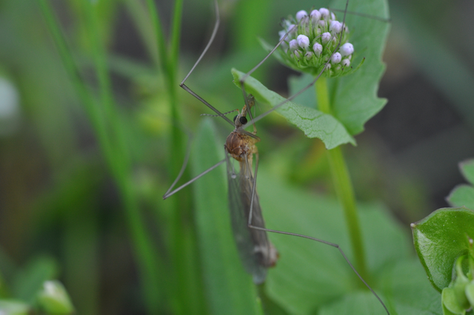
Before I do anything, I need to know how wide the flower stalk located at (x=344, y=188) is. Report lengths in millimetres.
2 mm
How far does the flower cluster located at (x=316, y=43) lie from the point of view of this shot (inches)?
2.4 in
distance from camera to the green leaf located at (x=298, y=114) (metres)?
0.058 m
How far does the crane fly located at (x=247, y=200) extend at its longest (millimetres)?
25 mm
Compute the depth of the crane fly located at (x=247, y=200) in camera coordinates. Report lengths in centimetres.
7.5 cm
